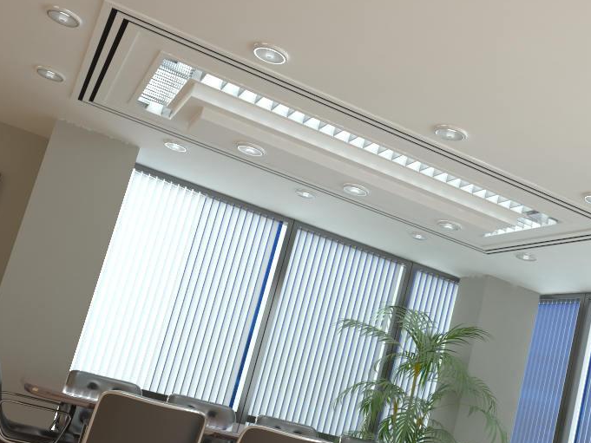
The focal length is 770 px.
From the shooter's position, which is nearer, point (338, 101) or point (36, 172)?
point (338, 101)

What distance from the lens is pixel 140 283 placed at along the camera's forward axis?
27.1 feet

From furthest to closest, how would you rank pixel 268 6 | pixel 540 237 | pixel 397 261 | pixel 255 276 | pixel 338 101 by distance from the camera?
pixel 397 261 > pixel 255 276 > pixel 540 237 > pixel 338 101 > pixel 268 6

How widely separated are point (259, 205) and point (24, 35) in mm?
3574

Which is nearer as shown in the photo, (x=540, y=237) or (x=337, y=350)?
(x=540, y=237)

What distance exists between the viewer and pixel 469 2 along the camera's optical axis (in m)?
3.64

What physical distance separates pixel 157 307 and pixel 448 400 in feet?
11.6

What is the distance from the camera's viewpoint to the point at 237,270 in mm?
8669

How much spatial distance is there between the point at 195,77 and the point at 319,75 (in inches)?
42.6

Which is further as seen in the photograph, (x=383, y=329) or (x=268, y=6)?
(x=383, y=329)

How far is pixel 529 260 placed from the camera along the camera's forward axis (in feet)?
25.3

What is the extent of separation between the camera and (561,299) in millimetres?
8884

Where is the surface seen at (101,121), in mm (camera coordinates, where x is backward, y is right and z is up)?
(-7145, -1748, 897)

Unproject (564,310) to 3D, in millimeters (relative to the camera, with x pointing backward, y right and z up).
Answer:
(-8970, 3232, -1071)

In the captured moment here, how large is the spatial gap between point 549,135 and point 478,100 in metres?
0.58

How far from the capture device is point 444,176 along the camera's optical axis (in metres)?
6.20

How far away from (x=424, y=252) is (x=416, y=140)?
3451mm

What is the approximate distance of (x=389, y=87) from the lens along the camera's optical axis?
478 cm

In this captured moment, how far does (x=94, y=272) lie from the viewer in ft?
24.0

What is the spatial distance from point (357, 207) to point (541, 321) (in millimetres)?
3258

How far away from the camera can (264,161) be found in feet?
20.8

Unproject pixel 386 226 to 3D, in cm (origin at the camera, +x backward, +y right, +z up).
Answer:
(-804, 96, -6)

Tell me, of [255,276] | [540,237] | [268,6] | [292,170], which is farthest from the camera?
[255,276]
